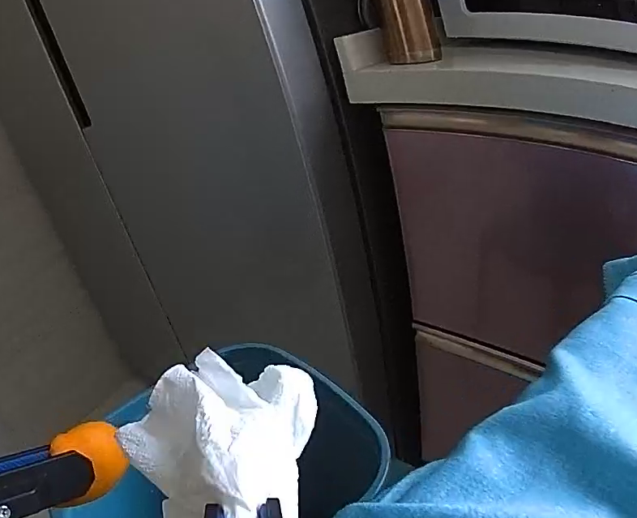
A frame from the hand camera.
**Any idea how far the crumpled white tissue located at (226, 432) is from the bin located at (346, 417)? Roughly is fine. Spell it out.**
one hundred ninety-four millimetres

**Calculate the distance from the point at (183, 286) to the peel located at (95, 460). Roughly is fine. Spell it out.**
seven hundred ninety-six millimetres

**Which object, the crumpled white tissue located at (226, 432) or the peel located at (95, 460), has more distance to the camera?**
the peel

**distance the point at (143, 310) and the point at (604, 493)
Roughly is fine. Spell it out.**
one thousand one hundred forty millimetres

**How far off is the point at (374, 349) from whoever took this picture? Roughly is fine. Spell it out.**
seven hundred sixty-eight millimetres

